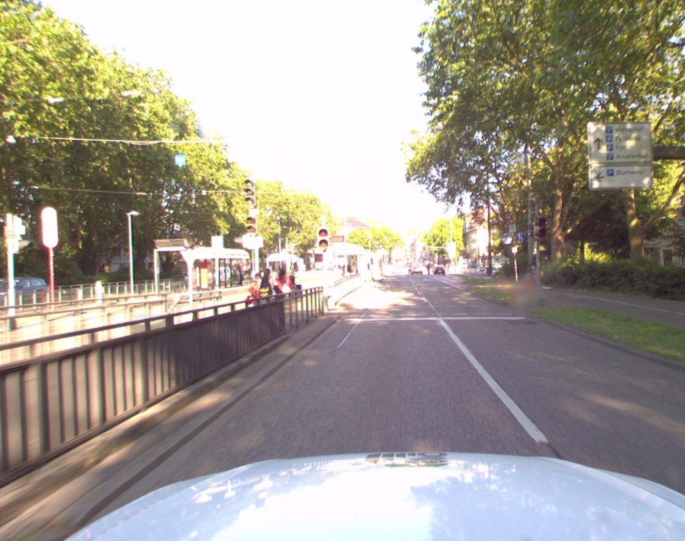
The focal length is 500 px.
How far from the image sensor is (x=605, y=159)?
1355 centimetres

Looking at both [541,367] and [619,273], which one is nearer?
[541,367]

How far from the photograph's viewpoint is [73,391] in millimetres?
4220

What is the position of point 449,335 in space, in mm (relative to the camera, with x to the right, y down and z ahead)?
(2490, 1481, 11303)

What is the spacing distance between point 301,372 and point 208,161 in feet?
150

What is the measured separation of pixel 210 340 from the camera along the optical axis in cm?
705

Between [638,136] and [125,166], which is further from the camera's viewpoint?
[125,166]

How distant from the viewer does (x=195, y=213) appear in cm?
5701

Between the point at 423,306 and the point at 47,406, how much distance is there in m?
16.7

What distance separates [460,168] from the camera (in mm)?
35891

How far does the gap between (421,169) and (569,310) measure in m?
20.9

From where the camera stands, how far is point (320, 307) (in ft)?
53.7

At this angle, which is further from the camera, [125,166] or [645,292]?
[125,166]

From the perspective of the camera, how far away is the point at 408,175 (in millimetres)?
37639

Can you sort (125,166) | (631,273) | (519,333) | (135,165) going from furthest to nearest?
(135,165)
(125,166)
(631,273)
(519,333)

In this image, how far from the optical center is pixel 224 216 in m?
57.8

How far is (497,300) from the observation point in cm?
2098

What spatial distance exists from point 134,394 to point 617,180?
13.5 m

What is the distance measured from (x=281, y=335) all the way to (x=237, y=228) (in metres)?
60.3

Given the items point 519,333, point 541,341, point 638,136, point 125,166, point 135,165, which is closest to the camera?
point 541,341

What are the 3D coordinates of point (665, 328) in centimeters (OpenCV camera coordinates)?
(667, 118, 964)

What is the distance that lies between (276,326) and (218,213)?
1937 inches

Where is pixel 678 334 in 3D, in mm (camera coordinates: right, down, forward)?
(6473, 1220, 8974)
